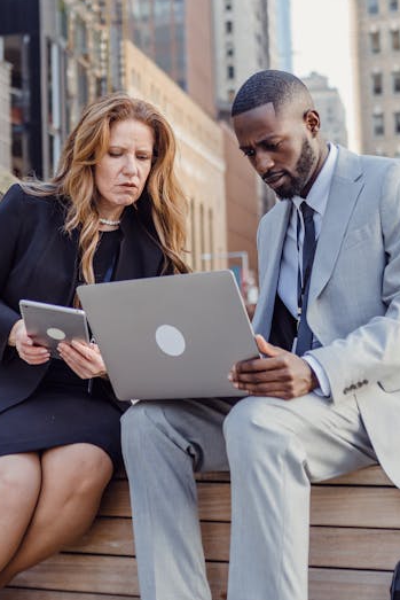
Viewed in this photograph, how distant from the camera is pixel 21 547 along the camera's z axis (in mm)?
2788

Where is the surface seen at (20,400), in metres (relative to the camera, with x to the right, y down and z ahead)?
(-0.47, 0.26, 2.88)

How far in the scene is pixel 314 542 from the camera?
2720 mm

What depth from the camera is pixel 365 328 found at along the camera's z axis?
254 cm

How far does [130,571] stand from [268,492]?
69cm

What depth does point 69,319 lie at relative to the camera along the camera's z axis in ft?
8.79

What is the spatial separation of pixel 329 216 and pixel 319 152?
0.63 feet

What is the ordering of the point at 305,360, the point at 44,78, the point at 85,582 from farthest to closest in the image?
1. the point at 44,78
2. the point at 85,582
3. the point at 305,360

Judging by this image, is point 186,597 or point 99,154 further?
point 99,154

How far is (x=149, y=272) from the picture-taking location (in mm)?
3134

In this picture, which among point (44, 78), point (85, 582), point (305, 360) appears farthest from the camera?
point (44, 78)

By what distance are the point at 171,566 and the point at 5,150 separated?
53.7m

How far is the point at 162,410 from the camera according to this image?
268 centimetres

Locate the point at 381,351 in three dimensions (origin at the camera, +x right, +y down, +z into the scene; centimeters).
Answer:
(41, 12, 252)

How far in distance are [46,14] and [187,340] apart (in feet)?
190

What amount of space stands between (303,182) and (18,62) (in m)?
56.7

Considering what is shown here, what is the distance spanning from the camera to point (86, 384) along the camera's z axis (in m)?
3.01

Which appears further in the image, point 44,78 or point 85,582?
point 44,78

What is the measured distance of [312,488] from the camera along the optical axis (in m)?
2.74

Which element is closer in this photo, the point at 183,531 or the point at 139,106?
the point at 183,531

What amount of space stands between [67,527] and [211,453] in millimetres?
413

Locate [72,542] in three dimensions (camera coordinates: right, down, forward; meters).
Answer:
(-0.33, 0.62, 2.85)

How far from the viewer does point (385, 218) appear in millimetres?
2715
